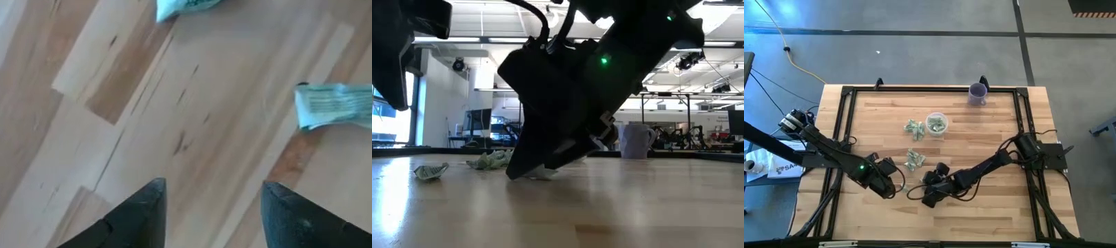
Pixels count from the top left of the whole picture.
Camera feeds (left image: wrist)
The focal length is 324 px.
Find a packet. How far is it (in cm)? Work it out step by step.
Location: (354, 105)
Edge pixels: (355, 85), (357, 125)
Size in the image = sqrt((357 - 355)**2 + (125 - 85)**2) = 40 px
Real size ~ 2.1 cm
Depth = focal length * real size / size in the image = 324 * 2.1 / 40 = 17.0 cm
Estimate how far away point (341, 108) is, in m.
0.168
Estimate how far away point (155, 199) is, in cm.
8.9
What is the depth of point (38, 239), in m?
0.190
